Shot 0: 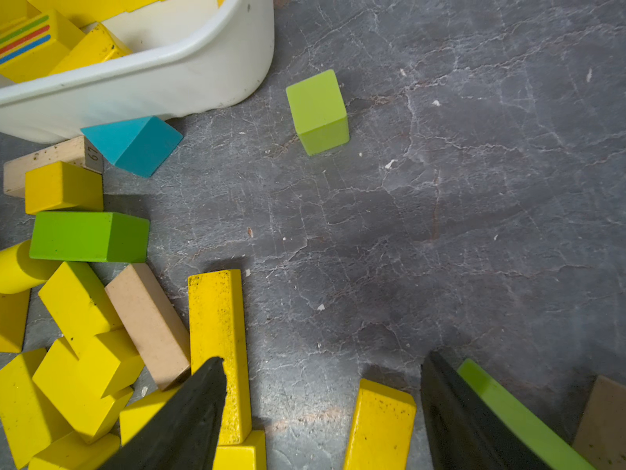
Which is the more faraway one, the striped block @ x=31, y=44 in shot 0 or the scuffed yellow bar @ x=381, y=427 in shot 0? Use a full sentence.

Seen from the camera, of the striped block @ x=31, y=44 in shot 0 and the scuffed yellow bar @ x=381, y=427 in shot 0 the further one is the striped block.

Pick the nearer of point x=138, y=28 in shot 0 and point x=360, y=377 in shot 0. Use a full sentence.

Weighing point x=138, y=28 in shot 0 against point x=360, y=377 in shot 0 for camera distance, the nearer is point x=360, y=377 in shot 0.

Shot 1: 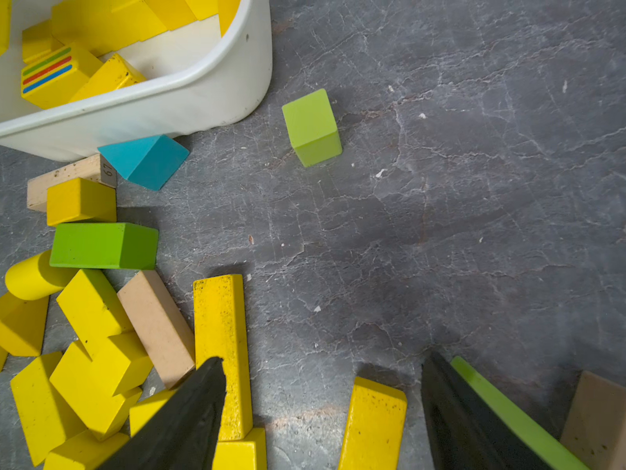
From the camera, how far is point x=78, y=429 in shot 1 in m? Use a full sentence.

From where the picture was taken, point x=78, y=429 in shot 1 is about 0.191 meters away.

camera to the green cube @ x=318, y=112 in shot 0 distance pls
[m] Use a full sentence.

By my estimate, the green cube @ x=318, y=112 in shot 0 is 0.148 meters from the camera.

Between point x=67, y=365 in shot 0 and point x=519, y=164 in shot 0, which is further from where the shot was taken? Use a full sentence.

Of point x=519, y=164 in shot 0 and point x=67, y=365 in shot 0, the one farther from the camera is point x=67, y=365 in shot 0.

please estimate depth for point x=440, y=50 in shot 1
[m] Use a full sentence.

Point x=440, y=50 in shot 1 has a depth from the camera of 0.184 meters.

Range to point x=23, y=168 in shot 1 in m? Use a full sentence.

The camera sees point x=23, y=168 in shot 1 at a depth of 0.257 meters.

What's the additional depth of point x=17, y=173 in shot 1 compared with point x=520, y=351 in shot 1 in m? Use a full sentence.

The depth of point x=17, y=173 in shot 1 exceeds that of point x=520, y=351 in shot 1 by 0.110 meters.

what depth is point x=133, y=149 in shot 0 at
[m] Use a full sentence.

Point x=133, y=149 in shot 0 appears at a camera distance of 0.175 meters.

